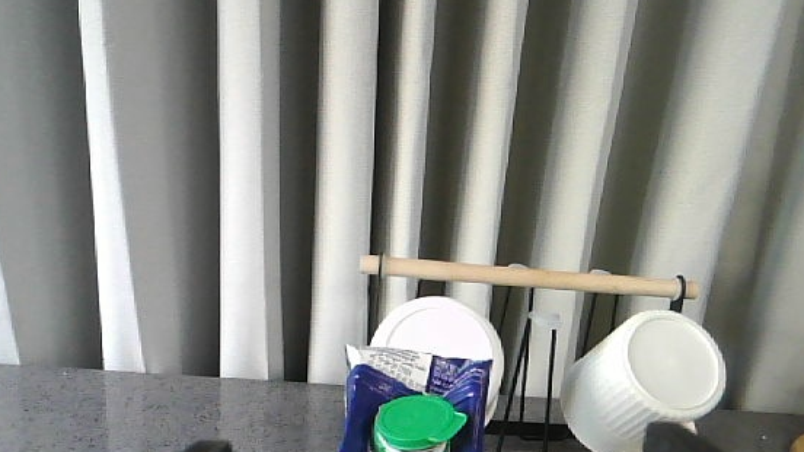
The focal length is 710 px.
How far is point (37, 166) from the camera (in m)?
0.621
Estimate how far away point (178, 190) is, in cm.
63.5
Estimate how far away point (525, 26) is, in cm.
60.3
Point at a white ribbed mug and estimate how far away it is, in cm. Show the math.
Location: (656, 369)
Opposite edges: (567, 420), (713, 341)
Apparent size = √((713 - 567)² + (420 - 341)²) = 166 px
Physical size ≈ 11.6 cm
Depth = focal length × physical size / apparent size = 710 × 11.6 / 166 = 49.6 cm
